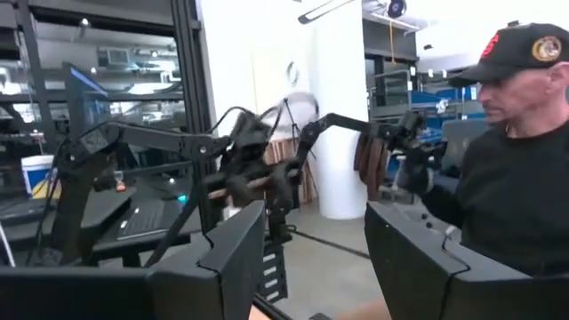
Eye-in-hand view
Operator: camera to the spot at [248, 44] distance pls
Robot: ~3.29 m
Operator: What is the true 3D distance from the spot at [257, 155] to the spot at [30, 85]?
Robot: ~2.98 m
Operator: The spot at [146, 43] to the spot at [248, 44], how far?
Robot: ~1.31 m
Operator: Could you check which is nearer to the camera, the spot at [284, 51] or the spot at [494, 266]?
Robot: the spot at [494, 266]
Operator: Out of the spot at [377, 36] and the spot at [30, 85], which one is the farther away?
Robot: the spot at [377, 36]
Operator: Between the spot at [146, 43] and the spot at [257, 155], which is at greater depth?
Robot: the spot at [146, 43]
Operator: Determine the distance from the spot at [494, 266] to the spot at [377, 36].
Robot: ~5.13 m
